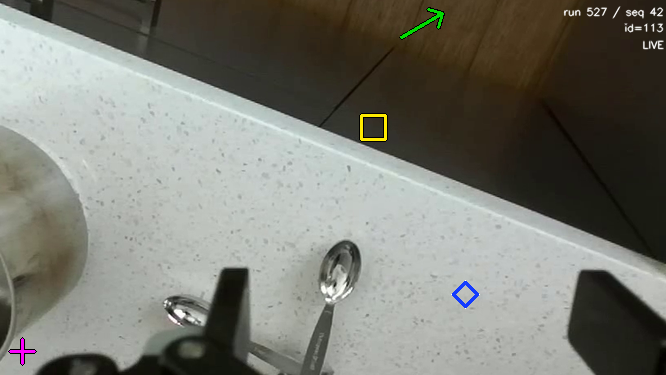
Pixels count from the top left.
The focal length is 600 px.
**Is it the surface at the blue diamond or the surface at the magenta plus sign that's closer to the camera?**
The surface at the blue diamond is in front.

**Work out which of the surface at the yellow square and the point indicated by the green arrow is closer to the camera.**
Going with the surface at the yellow square.

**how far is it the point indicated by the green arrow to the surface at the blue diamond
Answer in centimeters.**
The distance is about 93.1cm.

